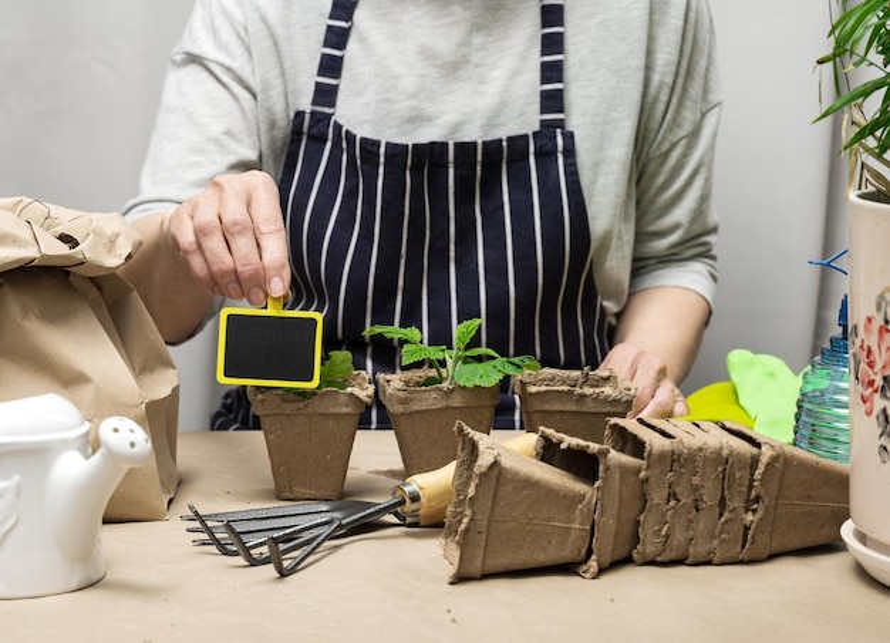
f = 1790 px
- physical length of the green seedling located at (457, 357) (mm): 119
- nearer of the watering can spout located at (93, 481) and the potted green plant located at (441, 391): watering can spout
- the potted green plant located at (441, 391)_width (mm): 104
- the stacked fiber pot located at (637, 498) real-world length (mm): 234
